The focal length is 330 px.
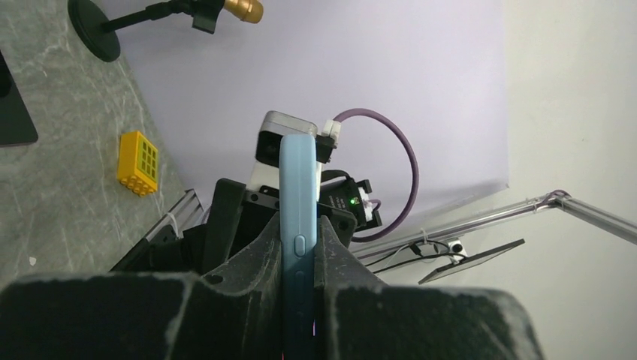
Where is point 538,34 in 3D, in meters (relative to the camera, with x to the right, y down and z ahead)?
(0.580, -0.388, 0.840)

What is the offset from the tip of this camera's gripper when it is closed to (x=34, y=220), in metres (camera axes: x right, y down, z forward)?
(-0.314, 0.026, 0.214)

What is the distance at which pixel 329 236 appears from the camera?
0.112 meters

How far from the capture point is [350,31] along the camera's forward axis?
74.3 centimetres

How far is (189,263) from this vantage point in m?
0.521

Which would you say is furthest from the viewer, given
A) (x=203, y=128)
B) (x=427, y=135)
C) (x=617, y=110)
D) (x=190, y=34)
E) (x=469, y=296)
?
(x=617, y=110)

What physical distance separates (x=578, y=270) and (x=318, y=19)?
1256mm

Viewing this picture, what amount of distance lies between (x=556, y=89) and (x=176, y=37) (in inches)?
39.54

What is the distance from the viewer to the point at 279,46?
2.394 ft

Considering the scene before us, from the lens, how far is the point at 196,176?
814 millimetres

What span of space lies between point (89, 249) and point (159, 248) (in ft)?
0.397

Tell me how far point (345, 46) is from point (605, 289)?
4.423 ft

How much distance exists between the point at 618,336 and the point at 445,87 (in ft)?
4.449

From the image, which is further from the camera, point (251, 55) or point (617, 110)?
point (617, 110)

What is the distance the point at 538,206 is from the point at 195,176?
0.902 metres

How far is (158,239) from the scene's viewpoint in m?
0.583

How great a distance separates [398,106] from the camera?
82.8 cm

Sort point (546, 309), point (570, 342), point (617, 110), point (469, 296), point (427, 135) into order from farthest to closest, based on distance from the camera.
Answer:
point (570, 342)
point (546, 309)
point (617, 110)
point (427, 135)
point (469, 296)

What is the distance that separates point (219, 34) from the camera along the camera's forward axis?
0.707m

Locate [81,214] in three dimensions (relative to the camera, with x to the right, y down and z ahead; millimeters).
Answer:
(-318, 44, 432)

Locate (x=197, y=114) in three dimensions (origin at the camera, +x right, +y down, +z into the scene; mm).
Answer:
(-281, -159, 758)

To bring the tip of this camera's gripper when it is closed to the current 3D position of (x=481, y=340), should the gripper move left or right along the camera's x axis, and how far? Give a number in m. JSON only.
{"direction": "right", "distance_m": 0.022}

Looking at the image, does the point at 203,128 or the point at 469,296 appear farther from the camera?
the point at 203,128

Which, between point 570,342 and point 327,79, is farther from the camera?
point 570,342

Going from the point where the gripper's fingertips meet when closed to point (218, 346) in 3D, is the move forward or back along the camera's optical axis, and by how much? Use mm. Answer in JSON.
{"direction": "back", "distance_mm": 99}

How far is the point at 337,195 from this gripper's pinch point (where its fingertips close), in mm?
192

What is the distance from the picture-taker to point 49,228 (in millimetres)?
379
